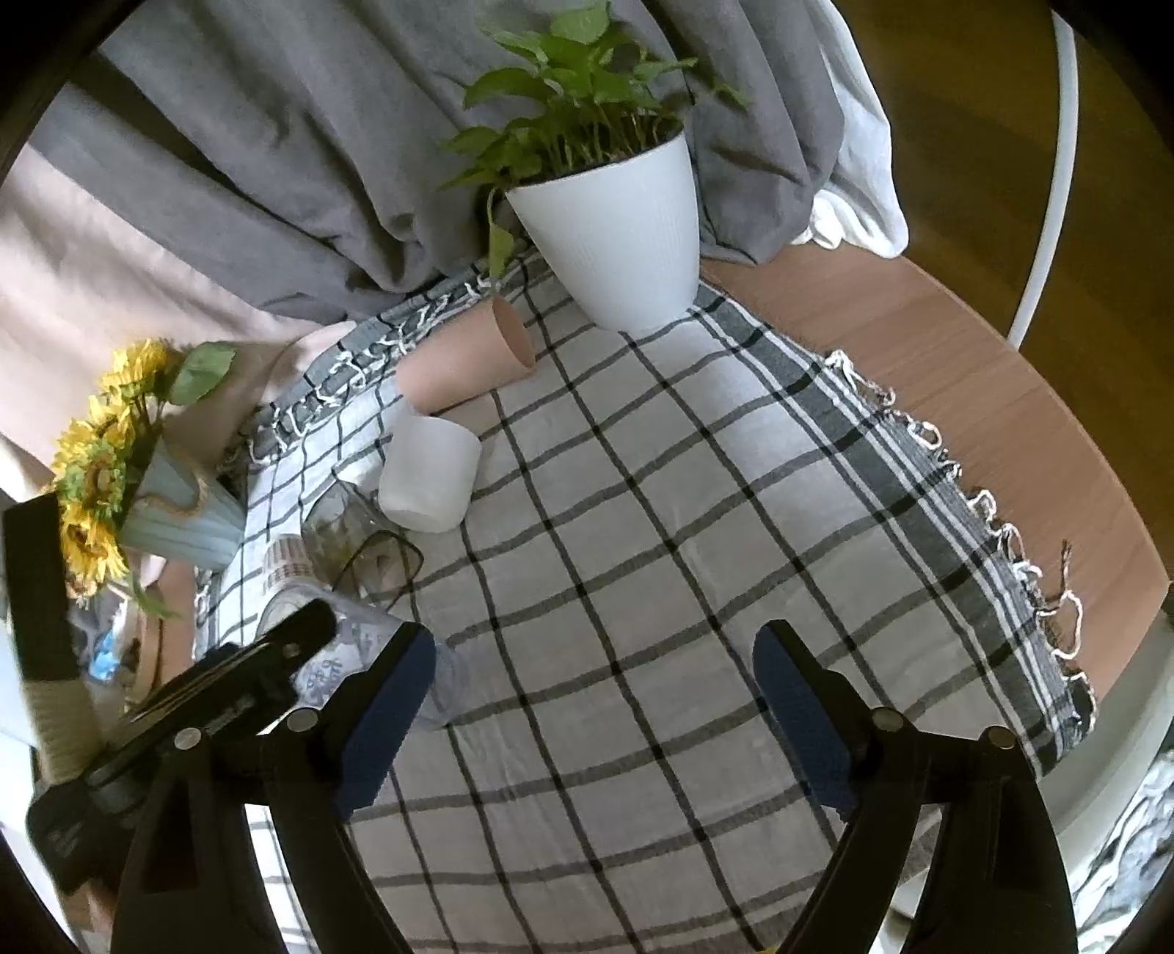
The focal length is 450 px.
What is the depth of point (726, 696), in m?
0.209
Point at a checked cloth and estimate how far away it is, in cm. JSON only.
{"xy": [682, 485], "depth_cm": 27.5}
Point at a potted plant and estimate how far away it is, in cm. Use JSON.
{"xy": [596, 173], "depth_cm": 22.0}
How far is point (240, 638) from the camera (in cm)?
34.6
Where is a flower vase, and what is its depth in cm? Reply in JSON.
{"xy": [202, 518], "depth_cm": 36.4}
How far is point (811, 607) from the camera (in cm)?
21.5
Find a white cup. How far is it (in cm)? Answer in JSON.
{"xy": [434, 455], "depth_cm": 28.4}
